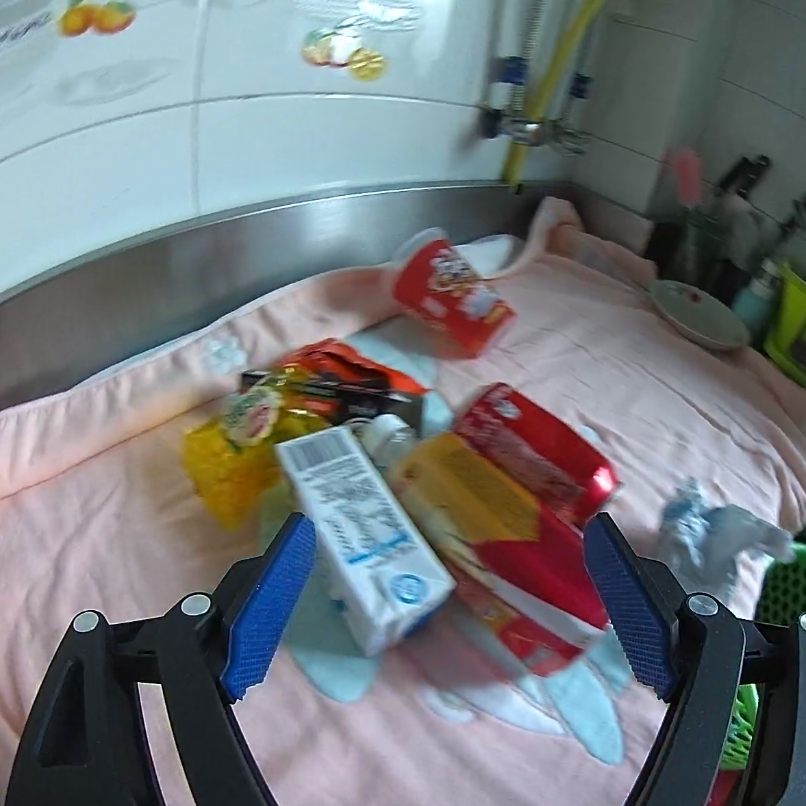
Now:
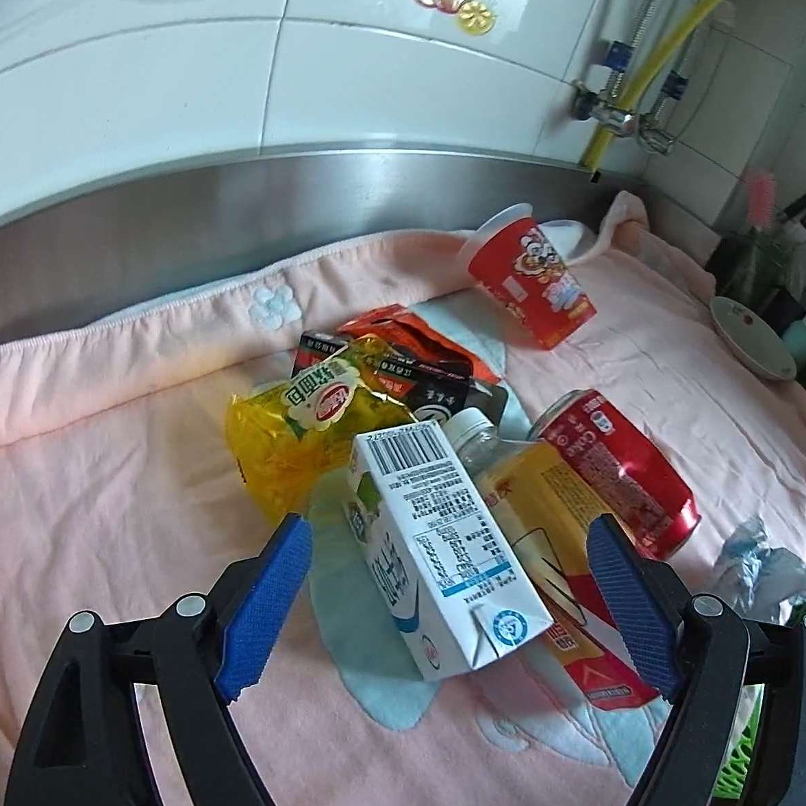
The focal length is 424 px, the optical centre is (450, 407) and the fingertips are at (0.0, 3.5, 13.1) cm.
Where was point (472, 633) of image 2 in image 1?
[374, 594]
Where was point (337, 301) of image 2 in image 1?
[277, 342]
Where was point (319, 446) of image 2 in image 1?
[259, 462]
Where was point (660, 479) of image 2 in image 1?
[570, 453]
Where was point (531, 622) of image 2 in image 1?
[430, 584]
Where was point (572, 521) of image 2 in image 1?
[472, 497]
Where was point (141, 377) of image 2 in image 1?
[117, 427]
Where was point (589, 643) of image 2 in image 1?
[505, 608]
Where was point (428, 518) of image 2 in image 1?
[335, 503]
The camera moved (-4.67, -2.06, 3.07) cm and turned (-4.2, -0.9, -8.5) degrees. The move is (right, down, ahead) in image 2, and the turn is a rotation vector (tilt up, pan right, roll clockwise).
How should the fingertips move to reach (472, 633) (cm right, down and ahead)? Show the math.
Same point in image 1: (374, 594)
Lens distortion: too large to triangulate
Depth by eye ≈ 13.6 cm
Right of the camera ≈ 0.8 cm
Down from the camera ≈ 8.1 cm
From the fingertips = (right, down, depth) - fingertips = (0.8, 8.1, 13.6) - (0.0, 3.5, 13.1) = (0.8, 4.6, 0.5) cm
If I closed now, would that point be between the fingertips? no
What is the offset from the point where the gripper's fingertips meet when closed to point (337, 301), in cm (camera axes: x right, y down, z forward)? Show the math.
Same point in image 1: (277, 342)
Lens distortion: too large to triangulate
Depth by eye ≈ 30.7 cm
Right of the camera ≈ -8.5 cm
Down from the camera ≈ -8.0 cm
From the fingertips = (right, down, depth) - fingertips = (-8.5, -8.0, 30.7) - (0.0, 3.5, 13.1) = (-8.5, -11.5, 17.6) cm
If I closed now, would that point be between the fingertips? no
